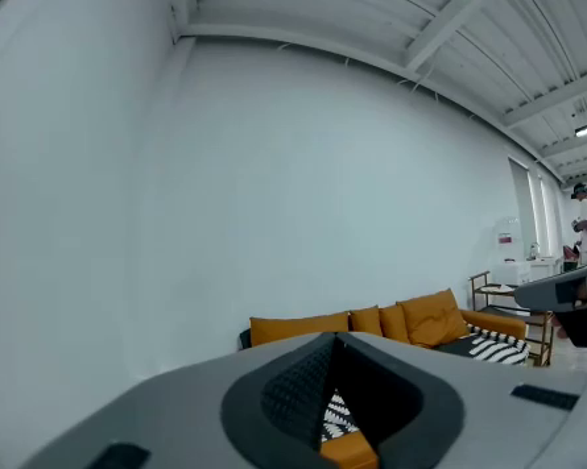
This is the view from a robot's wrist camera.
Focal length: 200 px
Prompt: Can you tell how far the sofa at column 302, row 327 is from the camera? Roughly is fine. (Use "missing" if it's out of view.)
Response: ~97 cm

